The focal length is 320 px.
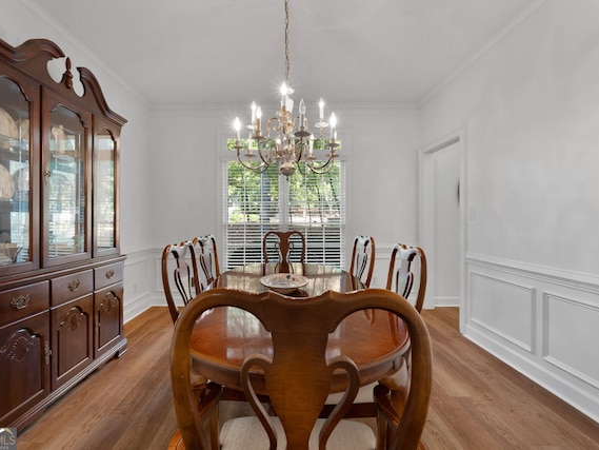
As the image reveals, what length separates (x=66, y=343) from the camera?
2.00 metres

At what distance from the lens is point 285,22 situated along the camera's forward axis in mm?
2451

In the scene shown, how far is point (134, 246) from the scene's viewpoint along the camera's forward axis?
12.2 feet

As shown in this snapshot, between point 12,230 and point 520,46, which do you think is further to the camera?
point 520,46

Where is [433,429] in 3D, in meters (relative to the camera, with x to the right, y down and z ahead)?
(0.74, 1.14, 1.82)

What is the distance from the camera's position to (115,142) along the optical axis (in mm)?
2699

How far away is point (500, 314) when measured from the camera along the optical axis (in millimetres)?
2797

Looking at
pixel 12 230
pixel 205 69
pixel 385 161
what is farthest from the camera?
pixel 385 161

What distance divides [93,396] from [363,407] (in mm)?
1907

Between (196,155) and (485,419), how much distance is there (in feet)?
12.7

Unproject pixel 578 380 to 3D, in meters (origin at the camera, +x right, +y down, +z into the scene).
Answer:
(1.74, 0.97, 2.07)

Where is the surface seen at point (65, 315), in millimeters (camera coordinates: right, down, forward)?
(-1505, 582, 1983)

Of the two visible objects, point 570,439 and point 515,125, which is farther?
point 515,125

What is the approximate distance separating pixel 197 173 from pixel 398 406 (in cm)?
367

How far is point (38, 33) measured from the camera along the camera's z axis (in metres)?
2.29

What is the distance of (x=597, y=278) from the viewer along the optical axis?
1953 mm

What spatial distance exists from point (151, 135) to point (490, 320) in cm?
434

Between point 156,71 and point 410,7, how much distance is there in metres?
2.44

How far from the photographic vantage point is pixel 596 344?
1.97m

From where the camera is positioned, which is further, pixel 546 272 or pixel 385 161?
pixel 385 161

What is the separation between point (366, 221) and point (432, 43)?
209 centimetres

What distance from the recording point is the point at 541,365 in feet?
7.70

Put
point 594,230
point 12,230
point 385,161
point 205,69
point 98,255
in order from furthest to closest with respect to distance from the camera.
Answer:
point 385,161 → point 205,69 → point 98,255 → point 594,230 → point 12,230
